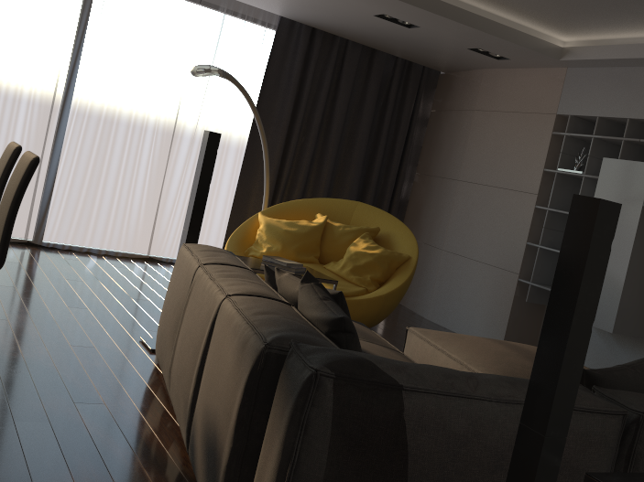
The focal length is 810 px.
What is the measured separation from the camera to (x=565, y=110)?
6.56 meters

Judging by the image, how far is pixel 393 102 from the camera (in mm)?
8335

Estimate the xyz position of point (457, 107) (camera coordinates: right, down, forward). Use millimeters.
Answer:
(1373, -1353, 8038)

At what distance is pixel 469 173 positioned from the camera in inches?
299

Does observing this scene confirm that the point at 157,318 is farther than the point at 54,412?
Yes

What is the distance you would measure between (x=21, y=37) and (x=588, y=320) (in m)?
6.12

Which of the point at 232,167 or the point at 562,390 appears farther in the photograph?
the point at 232,167

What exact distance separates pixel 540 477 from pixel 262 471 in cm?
78

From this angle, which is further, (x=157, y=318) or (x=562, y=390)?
(x=157, y=318)

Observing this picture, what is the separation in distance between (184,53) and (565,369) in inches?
247

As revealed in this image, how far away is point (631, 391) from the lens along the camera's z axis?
2624 mm

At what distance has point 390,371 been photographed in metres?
2.23

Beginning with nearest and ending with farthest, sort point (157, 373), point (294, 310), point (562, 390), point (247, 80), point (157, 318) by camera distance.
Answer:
point (562, 390), point (294, 310), point (157, 373), point (157, 318), point (247, 80)

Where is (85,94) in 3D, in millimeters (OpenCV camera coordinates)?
(-2048, -1280, 7163)

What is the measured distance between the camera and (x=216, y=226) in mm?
8019

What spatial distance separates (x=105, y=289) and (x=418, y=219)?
3594 millimetres

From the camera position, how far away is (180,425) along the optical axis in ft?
10.8

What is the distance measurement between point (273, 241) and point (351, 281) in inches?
29.1

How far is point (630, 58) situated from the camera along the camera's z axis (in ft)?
18.8

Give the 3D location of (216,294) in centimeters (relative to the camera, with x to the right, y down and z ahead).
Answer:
(-40, 20, 317)

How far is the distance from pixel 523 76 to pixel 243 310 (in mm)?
5067

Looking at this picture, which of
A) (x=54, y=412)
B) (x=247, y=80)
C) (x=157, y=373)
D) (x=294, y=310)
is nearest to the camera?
(x=294, y=310)

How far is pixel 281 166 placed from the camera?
793cm
